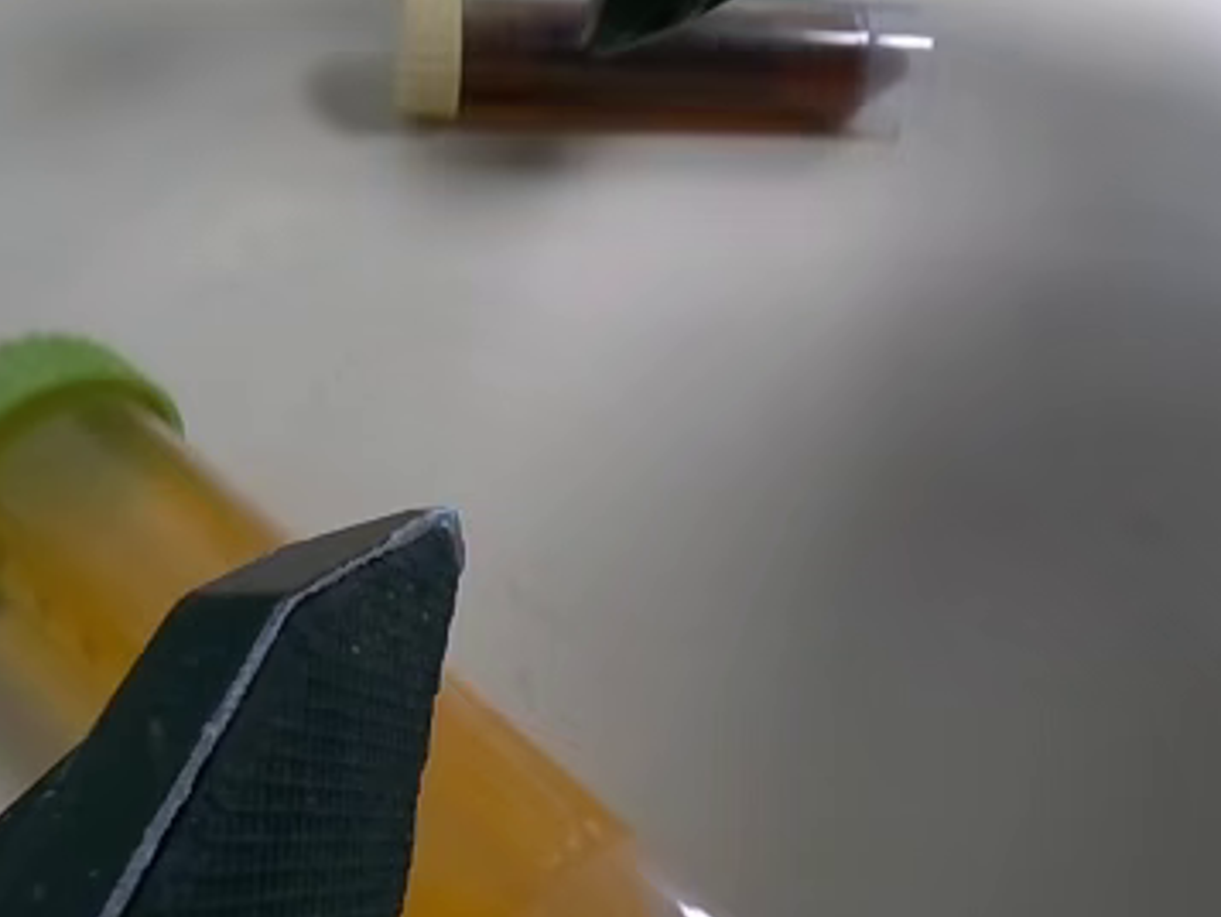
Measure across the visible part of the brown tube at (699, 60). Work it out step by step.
Physical size ≈ 11.4 cm
Endpoints: (402, 35), (903, 78)
Size in pixels = √((903 − 402)² + (78 − 35)²) = 503 px
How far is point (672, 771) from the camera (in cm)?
17.2
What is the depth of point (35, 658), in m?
0.17
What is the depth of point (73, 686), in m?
0.17
